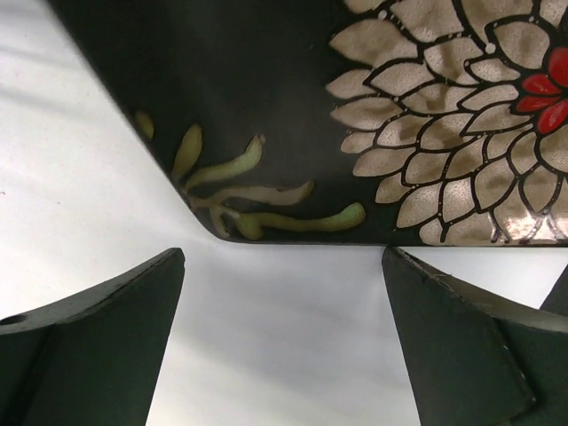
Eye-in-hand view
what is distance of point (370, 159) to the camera 13.1 cm
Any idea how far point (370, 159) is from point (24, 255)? 21.6 cm
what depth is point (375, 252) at 14.6 cm
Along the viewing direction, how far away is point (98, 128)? 16.5 cm
